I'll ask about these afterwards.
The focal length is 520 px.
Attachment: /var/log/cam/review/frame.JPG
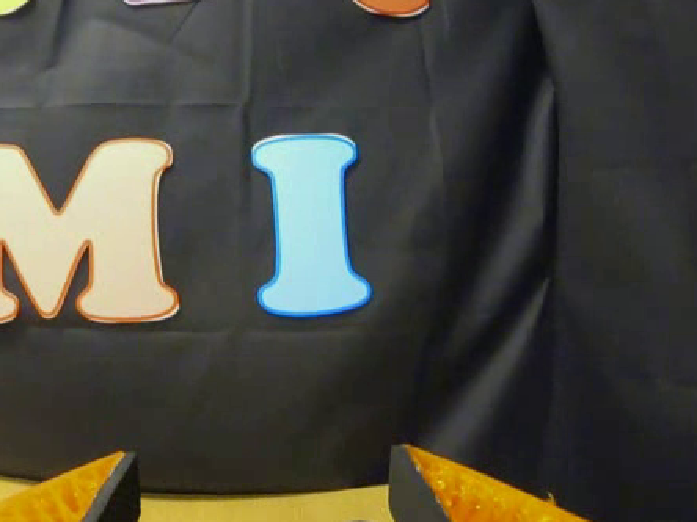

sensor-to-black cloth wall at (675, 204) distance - 69.5cm
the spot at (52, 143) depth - 66.2cm
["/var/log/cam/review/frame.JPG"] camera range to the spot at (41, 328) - 64.9cm
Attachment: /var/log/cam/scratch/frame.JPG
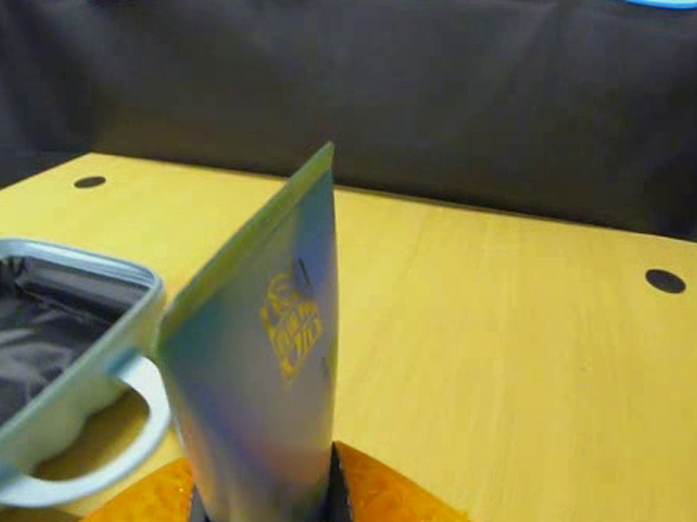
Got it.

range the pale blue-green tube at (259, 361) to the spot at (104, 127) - 88.0cm
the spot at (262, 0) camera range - 63.5cm
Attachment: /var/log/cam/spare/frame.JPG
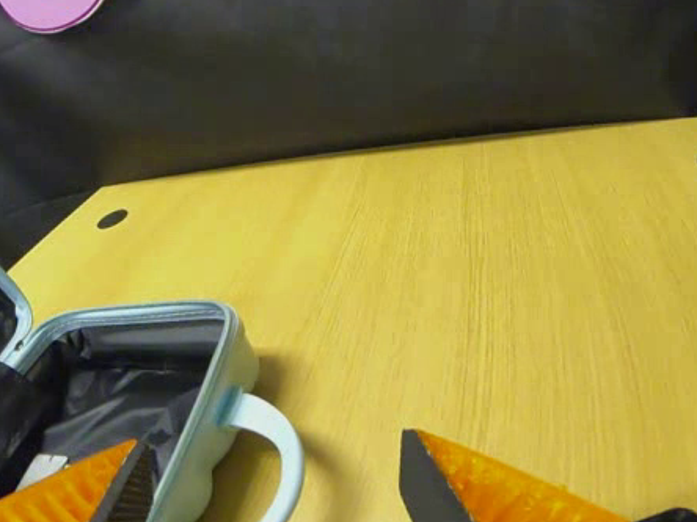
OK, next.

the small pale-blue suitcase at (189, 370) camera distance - 39.8cm
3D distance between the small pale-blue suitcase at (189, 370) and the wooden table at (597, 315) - 34.6cm
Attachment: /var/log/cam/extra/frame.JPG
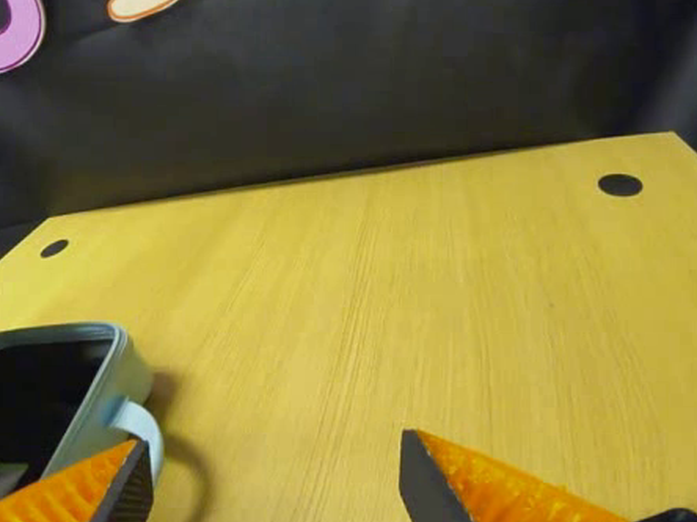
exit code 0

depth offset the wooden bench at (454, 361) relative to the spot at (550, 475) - 11.0cm
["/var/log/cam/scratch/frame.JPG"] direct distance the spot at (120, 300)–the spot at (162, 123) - 50.0cm
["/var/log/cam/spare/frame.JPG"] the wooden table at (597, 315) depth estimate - 38.5cm
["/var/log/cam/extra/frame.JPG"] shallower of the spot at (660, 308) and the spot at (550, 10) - the spot at (660, 308)
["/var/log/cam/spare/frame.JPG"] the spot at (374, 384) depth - 38.1cm
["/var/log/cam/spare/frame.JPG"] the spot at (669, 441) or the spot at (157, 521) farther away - the spot at (669, 441)
